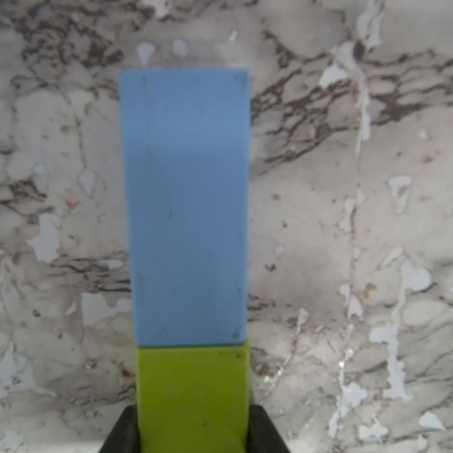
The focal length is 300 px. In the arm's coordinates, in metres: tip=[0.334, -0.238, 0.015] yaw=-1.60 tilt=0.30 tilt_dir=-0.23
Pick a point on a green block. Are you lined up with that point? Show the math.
Green block: at (193, 415)
Spot straight below the gripper: (190, 417)
Offset right in the picture ≈ 0.001 m
Offset up in the picture ≈ 0.012 m
Picture right, in the arm's axes = (cos(yaw), sin(yaw)) = (cos(-1.60), sin(-1.60)) = (-0.029, -1.000)
Picture up, in the arm's axes = (-sin(yaw), cos(yaw)) = (1.000, -0.029)
Move = offset right · picture right + offset up · picture up = 0.001 · (-0.029, -1.000) + 0.012 · (1.000, -0.029) = (0.012, -0.001) m
Goal = tip + move = (0.334, -0.238) + (0.012, -0.001) = (0.346, -0.239) m
Distance to move = √(0.012² + (-0.001)²) = 0.012 m
Lined up (within 0.02 m)? 0.012 < 0.02, so yes
